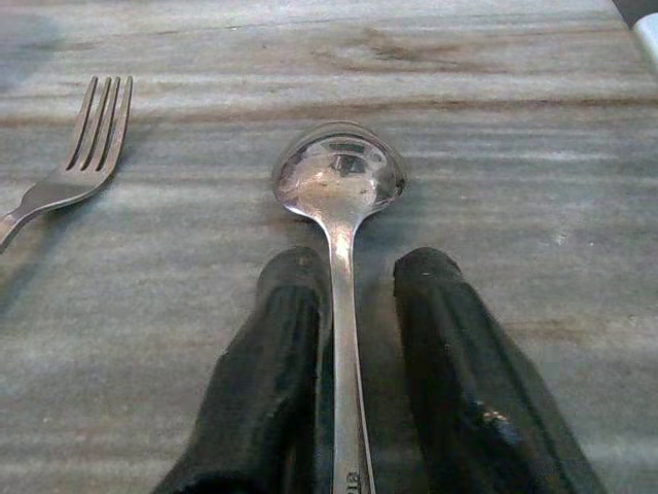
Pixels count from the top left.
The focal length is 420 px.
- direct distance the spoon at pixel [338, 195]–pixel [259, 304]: 5.1cm
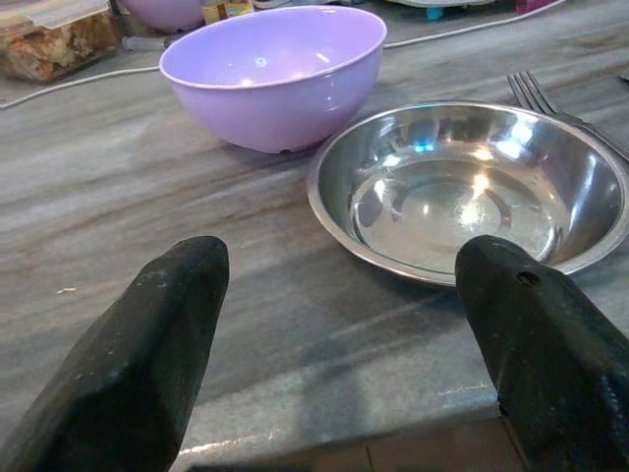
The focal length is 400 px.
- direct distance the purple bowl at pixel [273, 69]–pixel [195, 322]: 26.0cm
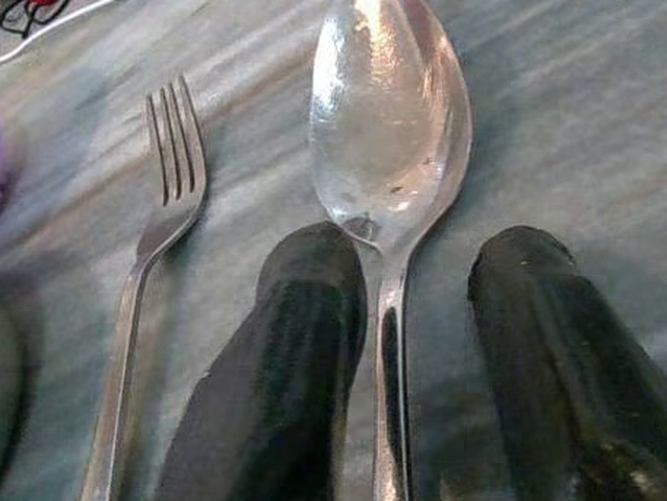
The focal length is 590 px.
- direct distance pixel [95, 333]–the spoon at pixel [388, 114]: 11.1cm
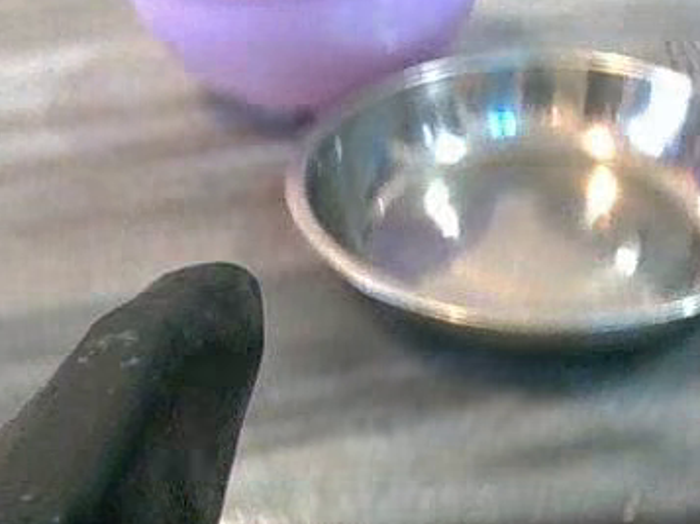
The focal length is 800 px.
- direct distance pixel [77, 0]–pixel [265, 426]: 34.3cm
